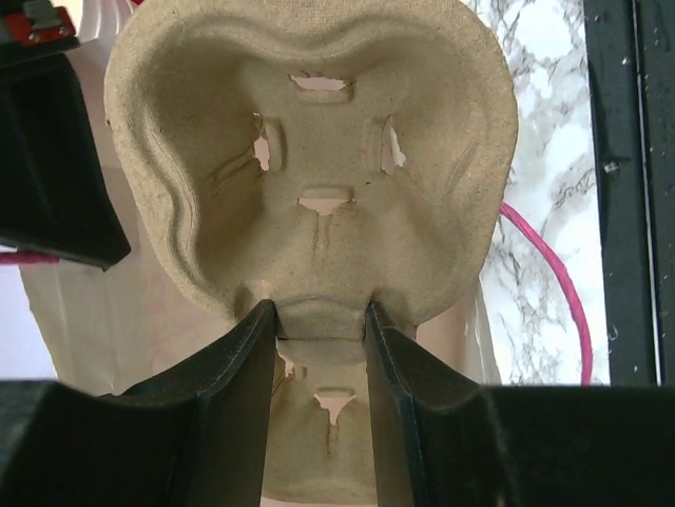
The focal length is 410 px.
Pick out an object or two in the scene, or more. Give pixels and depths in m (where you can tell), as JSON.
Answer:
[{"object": "marble desk", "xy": [533, 117], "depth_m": 0.355}, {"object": "brown cardboard cup tray", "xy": [317, 117], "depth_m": 0.135}, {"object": "pink string", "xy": [570, 289]}]

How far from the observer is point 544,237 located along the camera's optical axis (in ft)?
1.179

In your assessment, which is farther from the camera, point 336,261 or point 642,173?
point 642,173

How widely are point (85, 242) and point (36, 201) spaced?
0.077ft

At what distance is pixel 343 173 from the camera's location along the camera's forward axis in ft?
0.483

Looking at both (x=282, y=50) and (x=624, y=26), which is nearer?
(x=282, y=50)

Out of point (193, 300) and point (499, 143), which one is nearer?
point (499, 143)

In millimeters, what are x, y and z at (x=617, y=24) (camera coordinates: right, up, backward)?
(222, 187, -327)

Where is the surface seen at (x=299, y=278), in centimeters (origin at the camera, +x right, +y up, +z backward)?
(-1.4, -0.7, -14.2)

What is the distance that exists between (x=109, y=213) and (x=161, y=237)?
6.1 centimetres

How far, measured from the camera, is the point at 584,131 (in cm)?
34.1

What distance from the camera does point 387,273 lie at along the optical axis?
142 millimetres

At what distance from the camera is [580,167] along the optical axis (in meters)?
0.344

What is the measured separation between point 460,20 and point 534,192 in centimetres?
30.7

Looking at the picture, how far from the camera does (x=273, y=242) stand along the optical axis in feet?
0.487

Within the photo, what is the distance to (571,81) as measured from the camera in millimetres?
341

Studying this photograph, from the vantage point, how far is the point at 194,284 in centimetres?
13.2

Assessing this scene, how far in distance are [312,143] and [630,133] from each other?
0.314 metres
